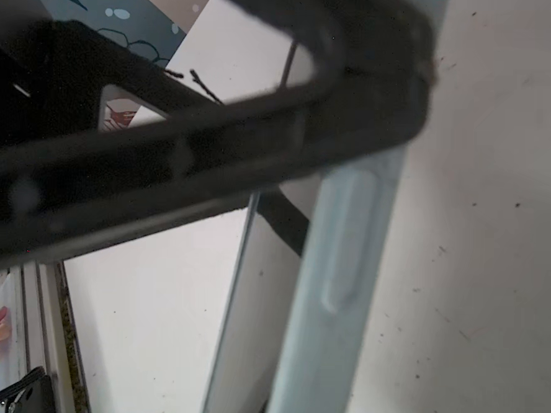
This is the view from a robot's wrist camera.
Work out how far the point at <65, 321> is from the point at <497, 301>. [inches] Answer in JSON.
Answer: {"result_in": 14.0}
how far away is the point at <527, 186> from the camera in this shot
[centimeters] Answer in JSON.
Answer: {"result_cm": 16.3}
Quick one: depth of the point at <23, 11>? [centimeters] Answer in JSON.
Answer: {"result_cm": 10.3}
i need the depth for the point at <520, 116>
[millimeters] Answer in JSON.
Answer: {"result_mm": 175}
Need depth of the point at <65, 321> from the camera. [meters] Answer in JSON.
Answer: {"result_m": 0.373}
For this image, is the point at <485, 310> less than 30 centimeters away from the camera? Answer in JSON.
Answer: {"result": true}
